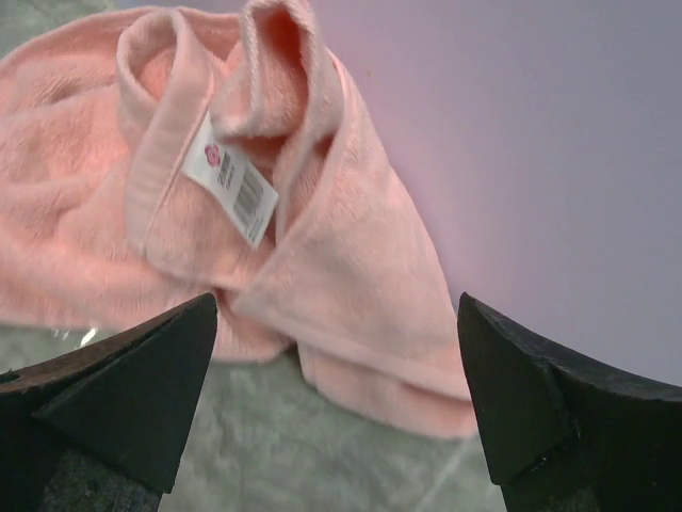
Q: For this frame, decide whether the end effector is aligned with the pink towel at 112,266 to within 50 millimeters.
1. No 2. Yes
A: 1
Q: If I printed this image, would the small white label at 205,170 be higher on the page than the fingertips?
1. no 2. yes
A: 2
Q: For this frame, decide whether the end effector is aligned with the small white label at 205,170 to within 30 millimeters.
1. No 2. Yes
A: 1
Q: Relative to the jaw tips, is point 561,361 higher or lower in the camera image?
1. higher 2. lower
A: 2
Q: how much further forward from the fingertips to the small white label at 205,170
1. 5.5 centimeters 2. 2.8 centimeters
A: 1
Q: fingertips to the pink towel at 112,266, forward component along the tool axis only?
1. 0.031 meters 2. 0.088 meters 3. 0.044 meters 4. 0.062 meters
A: 3
